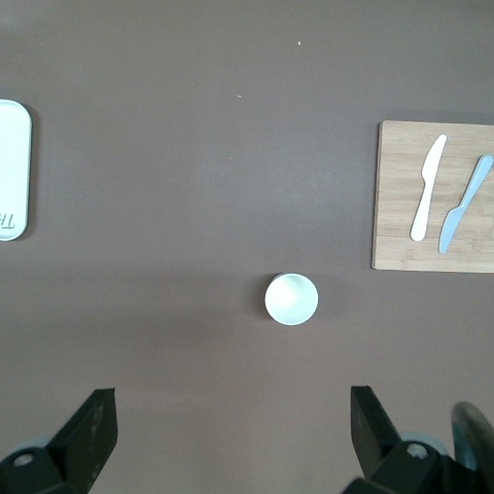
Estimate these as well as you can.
### Find a nearby cup. Give the pixel, then the depth in cm.
<291, 297>, 59.1 cm

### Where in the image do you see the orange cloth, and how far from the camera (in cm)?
not in view

